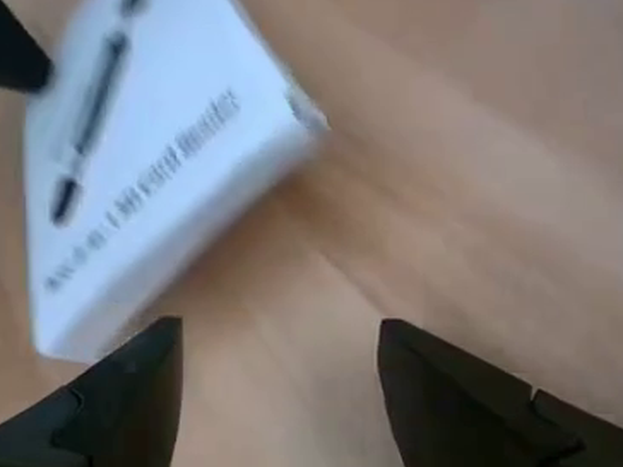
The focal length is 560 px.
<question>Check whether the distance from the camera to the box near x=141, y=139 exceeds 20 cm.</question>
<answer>No</answer>
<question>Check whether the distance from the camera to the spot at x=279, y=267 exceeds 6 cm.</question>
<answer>Yes</answer>
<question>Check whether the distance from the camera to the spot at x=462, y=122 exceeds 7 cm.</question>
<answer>Yes</answer>
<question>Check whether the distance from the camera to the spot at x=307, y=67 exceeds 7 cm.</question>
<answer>Yes</answer>
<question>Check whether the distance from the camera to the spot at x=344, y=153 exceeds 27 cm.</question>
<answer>No</answer>
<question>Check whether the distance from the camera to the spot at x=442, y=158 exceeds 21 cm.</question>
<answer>No</answer>
